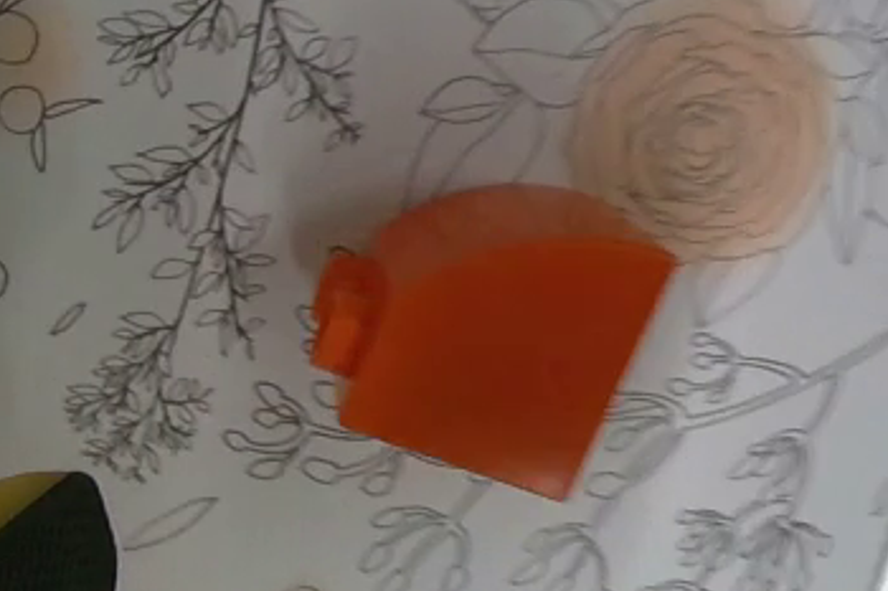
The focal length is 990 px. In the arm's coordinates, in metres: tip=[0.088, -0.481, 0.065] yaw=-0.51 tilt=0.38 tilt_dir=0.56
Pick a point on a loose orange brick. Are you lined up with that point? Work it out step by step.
Loose orange brick: at (490, 341)
Where the gripper would land: (500, 443)
Offset right in the image ≈ -0.001 m
Offset up in the image ≈ 0.012 m
Image right, in the arm's axes = (cos(yaw), sin(yaw)) = (cos(-0.51), sin(-0.51)) = (0.873, -0.488)
Image up, in the arm's axes = (-sin(yaw), cos(yaw)) = (0.488, 0.873)
Move = offset right × image right + offset up × image up = -0.001 × (0.873, -0.488) + 0.012 × (0.488, 0.873) = (0.005, 0.011) m
New position = tip + move = (0.088, -0.481) + (0.005, 0.011) = (0.093, -0.470) m
Distance to move = √(0.005² + 0.011²) = 0.012 m
Lined up (within 0.02 m)? 0.012 < 0.02, so yes
